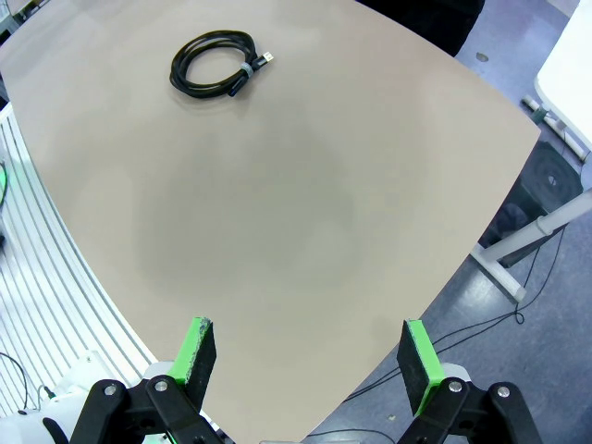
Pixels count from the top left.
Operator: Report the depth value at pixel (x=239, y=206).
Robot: Pixel (x=239, y=206) sits about 0.388 metres away.
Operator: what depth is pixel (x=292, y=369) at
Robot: Approximately 0.333 metres.
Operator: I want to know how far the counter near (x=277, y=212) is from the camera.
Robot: Roughly 0.384 metres.
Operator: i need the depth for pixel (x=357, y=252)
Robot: The depth is 0.366 metres.
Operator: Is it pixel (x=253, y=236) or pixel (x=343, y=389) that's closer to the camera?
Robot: I'd say pixel (x=343, y=389).
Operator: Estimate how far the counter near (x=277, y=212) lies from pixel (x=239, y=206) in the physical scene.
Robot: It's about 0.047 metres.
